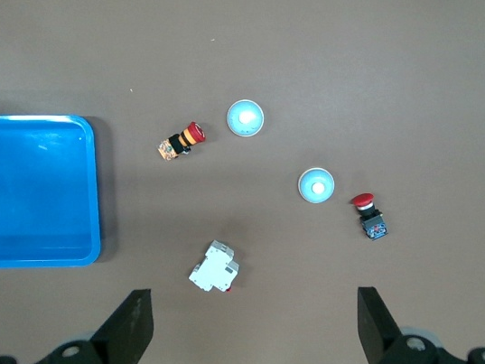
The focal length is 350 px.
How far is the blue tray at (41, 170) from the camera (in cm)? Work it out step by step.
Real size ≈ 26.1 cm
Edge pixels: (43, 116), (43, 266)
Size in pixels = 266 − 116 = 150 px
Depth = focal length × real size / size in pixels = 350 × 26.1 / 150 = 60.9 cm
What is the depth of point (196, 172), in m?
0.627
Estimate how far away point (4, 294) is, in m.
0.645
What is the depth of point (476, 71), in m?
0.616
